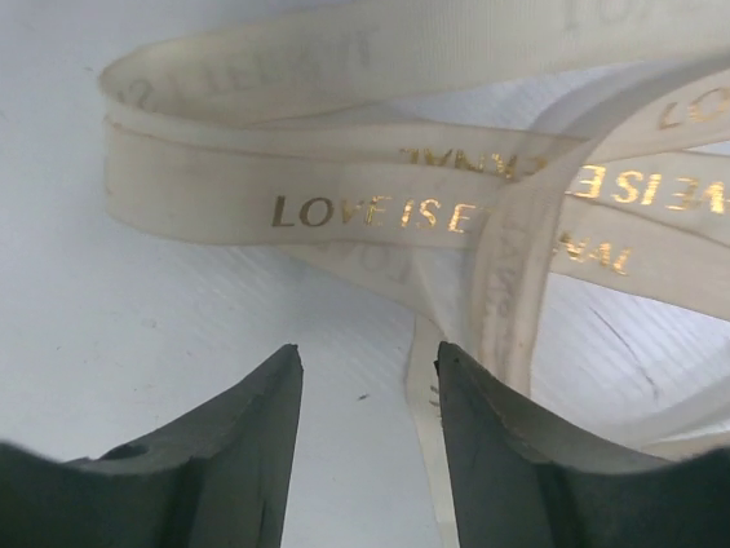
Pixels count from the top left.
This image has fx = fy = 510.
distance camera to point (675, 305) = 168 mm
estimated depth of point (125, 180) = 172 mm
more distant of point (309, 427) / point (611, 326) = point (309, 427)
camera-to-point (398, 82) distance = 143 mm
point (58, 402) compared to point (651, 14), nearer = point (651, 14)
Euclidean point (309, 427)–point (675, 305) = 153 mm
